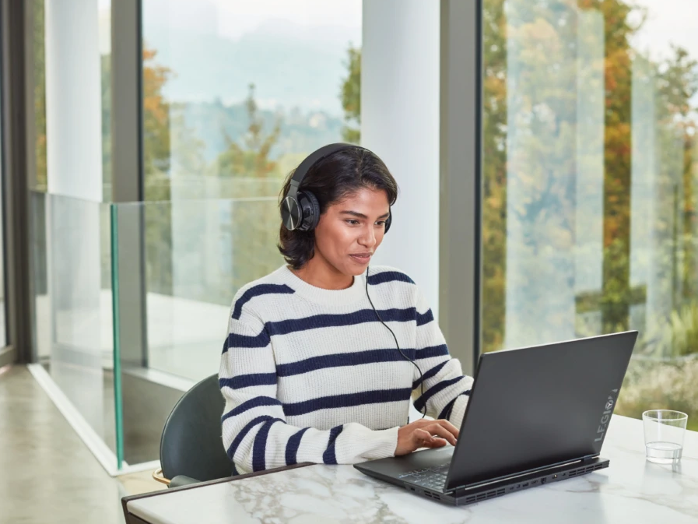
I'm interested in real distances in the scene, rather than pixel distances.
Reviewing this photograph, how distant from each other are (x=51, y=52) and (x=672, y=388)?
4291 mm

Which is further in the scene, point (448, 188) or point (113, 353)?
point (113, 353)

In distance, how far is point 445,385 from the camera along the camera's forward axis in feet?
6.13

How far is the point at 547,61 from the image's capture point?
275 cm

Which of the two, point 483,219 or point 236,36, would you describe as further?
point 236,36

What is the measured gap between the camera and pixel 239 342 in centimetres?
169

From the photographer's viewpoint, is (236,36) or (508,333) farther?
(236,36)

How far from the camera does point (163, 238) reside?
3.92 m

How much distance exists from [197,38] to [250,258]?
4.06ft

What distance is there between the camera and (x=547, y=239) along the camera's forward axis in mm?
2807

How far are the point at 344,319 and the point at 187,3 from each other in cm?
298

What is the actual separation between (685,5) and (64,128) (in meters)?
3.78

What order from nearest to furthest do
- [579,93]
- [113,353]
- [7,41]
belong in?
[579,93], [113,353], [7,41]

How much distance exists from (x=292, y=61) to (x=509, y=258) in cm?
183

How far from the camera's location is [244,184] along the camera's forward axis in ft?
14.0

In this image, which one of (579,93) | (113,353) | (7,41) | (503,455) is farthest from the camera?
(7,41)

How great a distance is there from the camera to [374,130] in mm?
2942

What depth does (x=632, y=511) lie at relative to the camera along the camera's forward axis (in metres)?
1.26

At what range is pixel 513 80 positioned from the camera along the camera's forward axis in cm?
284

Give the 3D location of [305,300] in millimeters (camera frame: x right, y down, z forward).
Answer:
(-91, 80, 1809)

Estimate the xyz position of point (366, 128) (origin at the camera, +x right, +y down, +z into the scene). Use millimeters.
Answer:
(59, -457, 2979)

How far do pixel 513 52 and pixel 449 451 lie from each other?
5.55 ft

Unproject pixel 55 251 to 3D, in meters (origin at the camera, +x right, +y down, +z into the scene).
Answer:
(-1.78, -0.06, 5.24)
